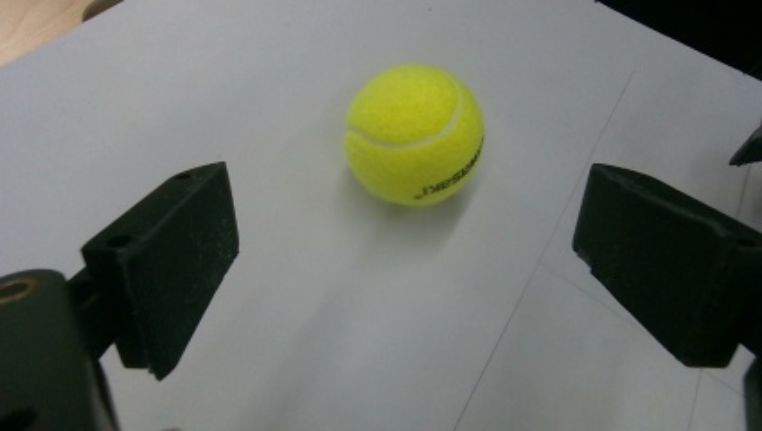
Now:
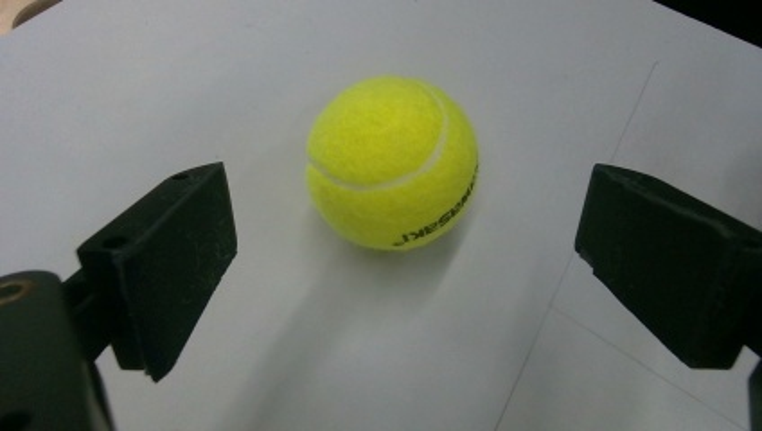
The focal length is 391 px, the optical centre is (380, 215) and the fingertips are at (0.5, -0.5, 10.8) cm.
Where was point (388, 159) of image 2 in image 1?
[416, 124]
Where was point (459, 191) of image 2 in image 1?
[469, 154]
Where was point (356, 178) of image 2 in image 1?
[390, 139]
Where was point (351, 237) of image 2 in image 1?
[380, 192]
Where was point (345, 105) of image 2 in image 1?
[381, 83]
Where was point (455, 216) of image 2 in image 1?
[464, 177]
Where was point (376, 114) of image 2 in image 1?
[407, 90]
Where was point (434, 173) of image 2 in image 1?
[450, 137]
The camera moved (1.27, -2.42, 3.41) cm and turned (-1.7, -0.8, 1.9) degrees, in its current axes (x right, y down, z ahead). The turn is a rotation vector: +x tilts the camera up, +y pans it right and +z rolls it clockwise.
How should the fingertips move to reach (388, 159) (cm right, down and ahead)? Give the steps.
Same point in image 1: (416, 124)
Lens distortion: small
Without the rotation = (416, 124) rotated by (1.7, 0.8, -1.9) degrees = (419, 110)
Disparity in y = 110 - 159 = -49 px
Pixels from centre = 110 - 215 = -105 px
Depth = (focal length * move down - pixels from centre * move ahead) / disparity = (391 * (-2.42) - (-105) * 3.41) / (-49) = (-946.22 - (-358.05)) / (-49) = -588.17 / (-49) = 12.0 cm
Right of the camera = (x - centre x) * depth / focal length = (388 - 380) * 12.0 / 391 = 0.2 cm
Down from the camera = (y - centre y) * depth / focal length = (159 - 215) * 12.0 / 391 = -1.7 cm
Offset = (right, down, depth) - fingertips = (0.2, -1.7, 12.0) - (0.5, -0.5, 10.8) = (-0.3, -1.2, 1.2) cm
Would closing now pinch that exact spot? no
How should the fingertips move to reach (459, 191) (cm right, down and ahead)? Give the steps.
Same point in image 1: (469, 154)
Lens distortion: small
Without the rotation = (469, 154) rotated by (1.7, 0.8, -1.9) degrees = (473, 139)
Disparity in y = 139 - 191 = -52 px
Pixels from centre = 139 - 215 = -76 px
Depth = (focal length * move down - pixels from centre * move ahead) / disparity = (391 * (-2.42) - (-76) * 3.41) / (-52) = (-946.22 - (-259.16)) / (-52) = -687.06 / (-52) = 13.2 cm
Right of the camera = (x - centre x) * depth / focal length = (459 - 380) * 13.2 / 391 = 2.7 cm
Down from the camera = (y - centre y) * depth / focal length = (191 - 215) * 13.2 / 391 = -0.8 cm
Offset = (right, down, depth) - fingertips = (2.7, -0.8, 13.2) - (0.5, -0.5, 10.8) = (2.2, -0.3, 2.4) cm
Would closing now pinch that exact spot? no
